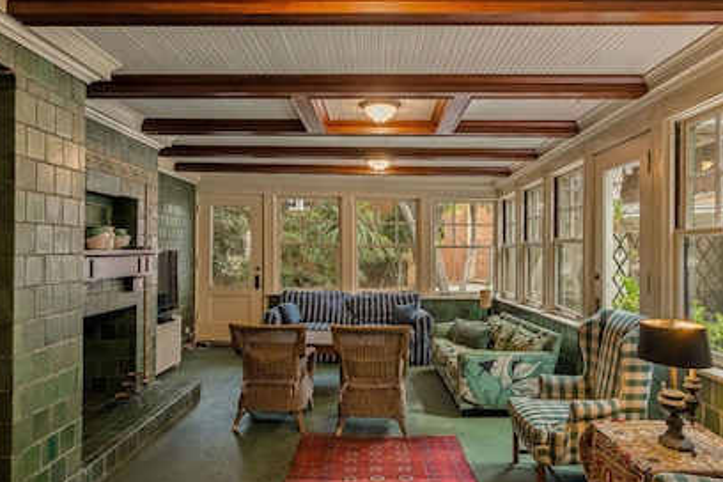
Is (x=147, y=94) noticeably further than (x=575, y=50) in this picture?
Yes

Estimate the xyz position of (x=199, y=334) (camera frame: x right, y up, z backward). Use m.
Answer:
(-2.36, -1.38, -7.83)

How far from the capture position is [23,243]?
2.66 meters

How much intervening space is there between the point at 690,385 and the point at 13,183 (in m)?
3.25

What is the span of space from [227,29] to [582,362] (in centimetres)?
329

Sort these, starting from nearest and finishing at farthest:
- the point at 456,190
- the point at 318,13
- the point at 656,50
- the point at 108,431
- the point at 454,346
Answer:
1. the point at 318,13
2. the point at 656,50
3. the point at 108,431
4. the point at 454,346
5. the point at 456,190

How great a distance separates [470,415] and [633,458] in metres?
2.46

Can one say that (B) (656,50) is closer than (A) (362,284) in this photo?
Yes

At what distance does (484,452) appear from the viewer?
12.1ft

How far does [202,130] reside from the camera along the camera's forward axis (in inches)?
189

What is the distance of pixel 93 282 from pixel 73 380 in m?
1.22

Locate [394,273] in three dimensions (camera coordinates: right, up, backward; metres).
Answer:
(0.51, -0.51, -7.97)

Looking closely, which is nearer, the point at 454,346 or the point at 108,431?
the point at 108,431

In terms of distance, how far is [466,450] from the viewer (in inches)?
146

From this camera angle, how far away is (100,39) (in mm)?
3063

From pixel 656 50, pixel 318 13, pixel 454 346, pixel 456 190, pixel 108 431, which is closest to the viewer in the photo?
pixel 318 13

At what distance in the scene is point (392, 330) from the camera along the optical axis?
12.5 feet

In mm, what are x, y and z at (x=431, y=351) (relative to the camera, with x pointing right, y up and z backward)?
(893, -1402, -6584)

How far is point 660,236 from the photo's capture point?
3332 millimetres

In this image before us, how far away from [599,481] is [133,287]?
3.94 metres

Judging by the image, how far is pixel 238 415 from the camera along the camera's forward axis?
4.15 metres

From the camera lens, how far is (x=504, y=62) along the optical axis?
3.26m

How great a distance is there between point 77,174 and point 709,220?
12.1 ft
